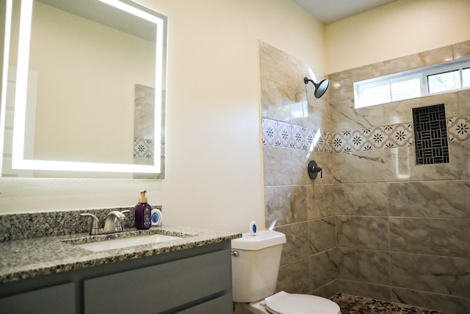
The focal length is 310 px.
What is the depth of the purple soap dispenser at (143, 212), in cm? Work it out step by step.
Endpoints: (143, 190), (143, 229)
Actual size ≈ 18.1 cm
Size in the image = 229 − 190 = 39 px
Depth = focal length × actual size ÷ size in the image = 310 × 18.1 ÷ 39 = 143.9 cm
